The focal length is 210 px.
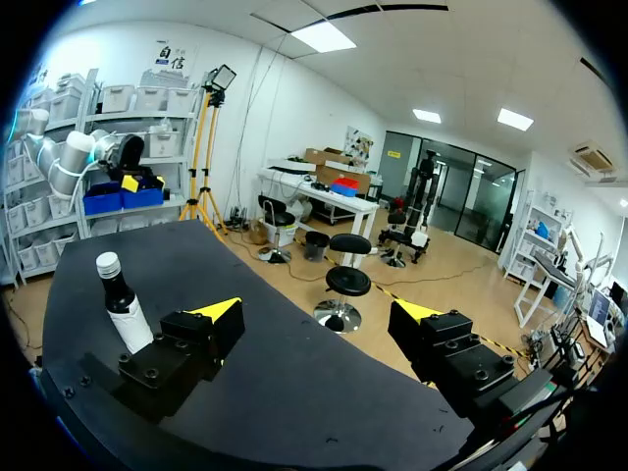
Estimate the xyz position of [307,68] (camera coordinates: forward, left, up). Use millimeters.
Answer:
(2575, 182, 2641)

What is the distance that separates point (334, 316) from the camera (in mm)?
1460

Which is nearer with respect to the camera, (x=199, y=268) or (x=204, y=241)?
(x=199, y=268)

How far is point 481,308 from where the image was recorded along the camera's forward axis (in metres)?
1.737

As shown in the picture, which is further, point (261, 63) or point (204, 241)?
point (261, 63)

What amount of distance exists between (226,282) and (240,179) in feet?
7.924

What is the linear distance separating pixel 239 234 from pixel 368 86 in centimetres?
328.7

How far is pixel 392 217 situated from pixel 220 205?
7.561ft

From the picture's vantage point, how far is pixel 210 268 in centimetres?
53.0

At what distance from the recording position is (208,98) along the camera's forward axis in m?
1.344

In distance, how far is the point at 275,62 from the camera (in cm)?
214.8

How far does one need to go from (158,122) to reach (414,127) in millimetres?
5645

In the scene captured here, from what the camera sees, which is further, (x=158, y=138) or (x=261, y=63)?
(x=261, y=63)

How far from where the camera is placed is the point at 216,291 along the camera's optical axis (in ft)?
1.470

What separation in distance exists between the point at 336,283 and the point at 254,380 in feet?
3.563

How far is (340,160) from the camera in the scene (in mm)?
3402

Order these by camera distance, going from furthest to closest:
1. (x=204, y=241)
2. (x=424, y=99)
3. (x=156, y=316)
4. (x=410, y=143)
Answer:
1. (x=410, y=143)
2. (x=424, y=99)
3. (x=204, y=241)
4. (x=156, y=316)

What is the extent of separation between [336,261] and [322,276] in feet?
1.245

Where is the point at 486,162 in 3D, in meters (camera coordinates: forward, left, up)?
(3.658, -4.138, 1.715)

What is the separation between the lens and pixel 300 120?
2.953m

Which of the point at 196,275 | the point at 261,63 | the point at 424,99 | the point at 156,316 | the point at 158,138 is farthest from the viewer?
the point at 424,99

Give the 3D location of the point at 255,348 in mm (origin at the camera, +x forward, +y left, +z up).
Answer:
(328, 118, -218)

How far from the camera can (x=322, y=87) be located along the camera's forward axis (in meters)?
2.977
